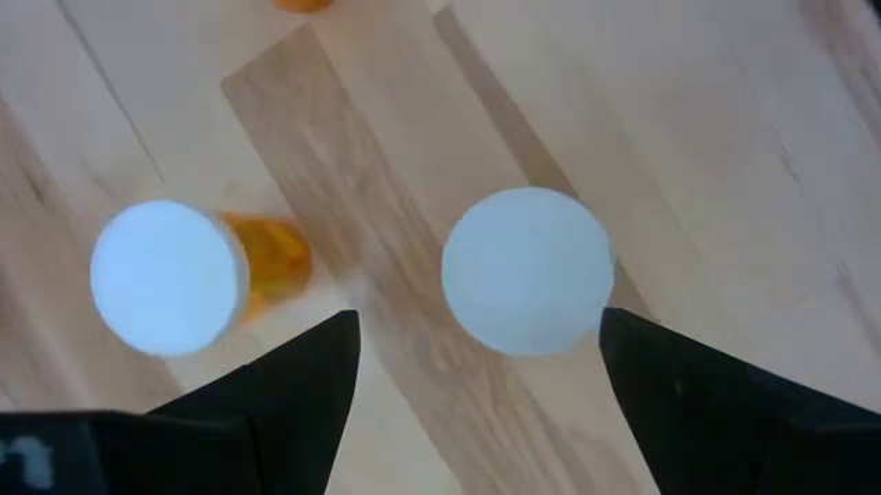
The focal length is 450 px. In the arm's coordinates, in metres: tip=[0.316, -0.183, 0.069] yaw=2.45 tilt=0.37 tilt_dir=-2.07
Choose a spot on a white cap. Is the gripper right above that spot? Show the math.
White cap: pixel (170, 263)
Going straight down, the gripper lands at: (484, 323)
Error right in the image ≈ -0.088 m
Error up in the image ≈ 0.017 m
Image right, in the arm's axes = (cos(yaw), sin(yaw)) = (cos(2.45), sin(2.45)) = (-0.770, 0.638)
Image up, in the arm's axes = (-sin(yaw), cos(yaw)) = (-0.638, -0.770)
Move = error right × image right + error up × image up = -0.088 × (-0.770, 0.638) + 0.017 × (-0.638, -0.770) = (0.057, -0.069) m
Target = tip + move = (0.316, -0.183) + (0.057, -0.069) = (0.373, -0.252) m
Length of the move = √(0.057² + (-0.069)²) = 0.089 m
Lined up (within 0.02 m)? 0.089 ≥ 0.02, so no
